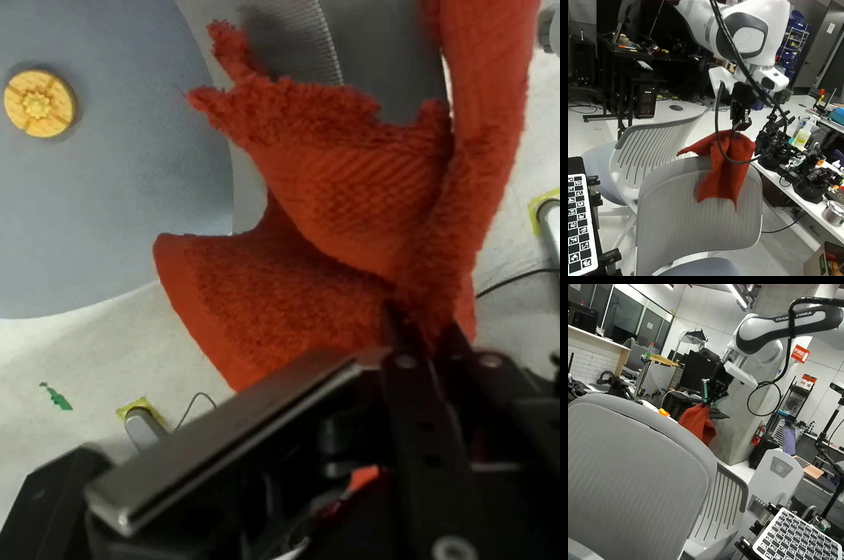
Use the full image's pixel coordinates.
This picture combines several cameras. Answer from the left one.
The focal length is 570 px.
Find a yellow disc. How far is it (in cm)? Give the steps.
Position in the image: (40, 103)
Opposite edges: (4, 103), (75, 103)
Apparent size = 75 − 4 = 71 px
Real size ≈ 7.6 cm
Depth = focal length × real size ÷ apparent size = 570 × 7.6 ÷ 71 = 61.0 cm
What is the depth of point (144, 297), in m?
1.26
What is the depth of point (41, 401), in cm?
135.0
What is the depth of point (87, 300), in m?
0.75
